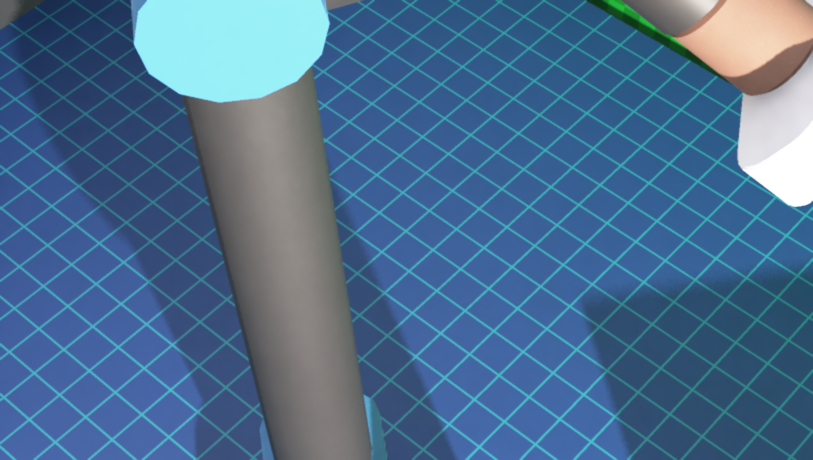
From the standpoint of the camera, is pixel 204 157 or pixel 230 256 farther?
pixel 230 256

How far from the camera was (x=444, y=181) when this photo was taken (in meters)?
1.014

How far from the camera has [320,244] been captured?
0.586m

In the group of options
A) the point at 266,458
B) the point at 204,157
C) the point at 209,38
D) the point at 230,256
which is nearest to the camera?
the point at 209,38

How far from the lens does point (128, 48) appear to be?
1088 mm

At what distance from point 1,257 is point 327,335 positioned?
407mm

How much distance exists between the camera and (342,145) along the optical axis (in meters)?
1.033

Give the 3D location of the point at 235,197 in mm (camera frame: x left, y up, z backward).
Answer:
(60, 11, -554)

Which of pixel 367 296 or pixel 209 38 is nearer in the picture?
pixel 209 38

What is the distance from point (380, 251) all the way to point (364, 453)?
0.906 ft

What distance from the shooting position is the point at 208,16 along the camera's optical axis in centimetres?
47.0

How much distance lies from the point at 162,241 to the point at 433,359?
189 millimetres

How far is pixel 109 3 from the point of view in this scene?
111.6 centimetres

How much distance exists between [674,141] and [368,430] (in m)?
0.401

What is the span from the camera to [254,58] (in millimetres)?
486

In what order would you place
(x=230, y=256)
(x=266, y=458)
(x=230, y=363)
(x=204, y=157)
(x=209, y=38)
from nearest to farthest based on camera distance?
(x=209, y=38)
(x=204, y=157)
(x=230, y=256)
(x=266, y=458)
(x=230, y=363)

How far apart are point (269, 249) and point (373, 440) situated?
0.640ft

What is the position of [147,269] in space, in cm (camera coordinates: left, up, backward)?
(15.9, -2.4, -96.6)

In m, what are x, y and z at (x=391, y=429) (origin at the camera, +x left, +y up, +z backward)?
(0.008, -0.114, -0.896)

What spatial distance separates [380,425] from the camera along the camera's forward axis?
2.498 ft

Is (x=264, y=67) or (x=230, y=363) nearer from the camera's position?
(x=264, y=67)

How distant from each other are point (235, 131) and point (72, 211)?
495 mm

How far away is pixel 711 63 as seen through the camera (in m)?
0.622
